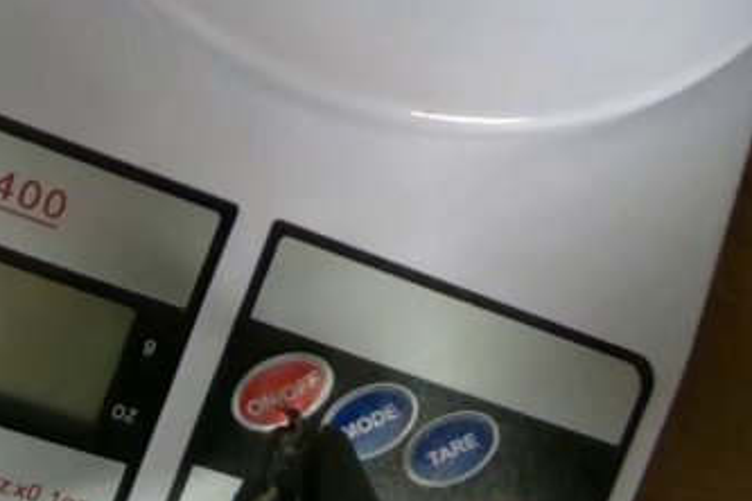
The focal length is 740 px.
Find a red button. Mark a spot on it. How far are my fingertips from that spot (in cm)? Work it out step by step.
Where the fingertips would meet: at (314, 468), depth ~ 9.5 cm
Red button: at (292, 378), depth ~ 11.2 cm
Forward = object depth - fingertip depth = 11.2 - 9.5 = 1.7 cm
Right of the fingertips ~ -0.4 cm
Down from the fingertips ~ -0.8 cm
Distance = sqrt(forward**2 + right**2 + down**2) = sqrt(1.7**2 + (-0.4)**2 + (-0.8)**2) = 1.9 cm
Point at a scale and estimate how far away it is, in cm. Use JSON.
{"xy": [102, 197], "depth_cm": 10.6}
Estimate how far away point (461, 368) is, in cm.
11.6
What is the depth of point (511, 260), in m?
0.116
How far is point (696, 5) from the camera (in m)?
0.107
